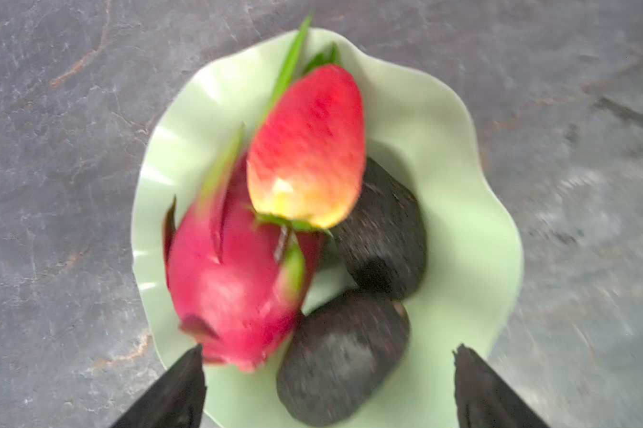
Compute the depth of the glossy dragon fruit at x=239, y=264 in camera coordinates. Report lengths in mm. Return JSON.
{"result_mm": 159}

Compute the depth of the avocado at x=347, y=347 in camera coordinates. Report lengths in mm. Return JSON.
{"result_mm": 150}

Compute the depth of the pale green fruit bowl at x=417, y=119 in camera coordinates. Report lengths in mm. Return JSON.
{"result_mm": 169}

